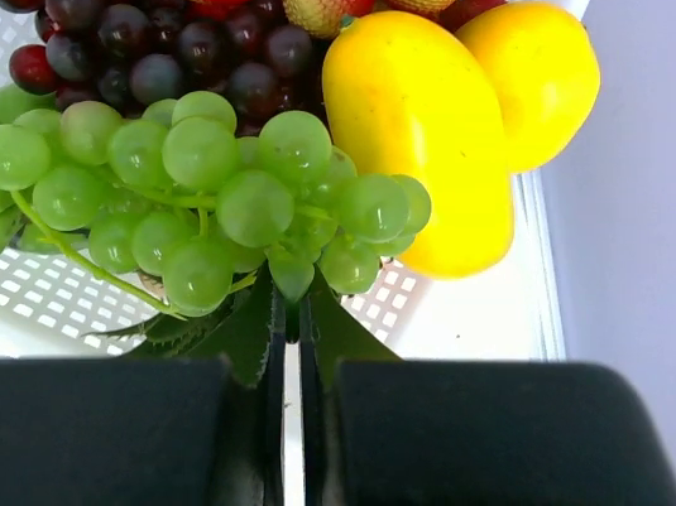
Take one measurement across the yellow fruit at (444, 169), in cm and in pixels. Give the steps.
Real size ~ 10.8 cm
Edges: (359, 19), (496, 261)
Size in pixels = sqrt((496 - 359)**2 + (261 - 19)**2) = 278 px
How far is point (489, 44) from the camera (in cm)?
19.9
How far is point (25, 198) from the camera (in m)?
0.144
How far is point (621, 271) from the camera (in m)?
0.387
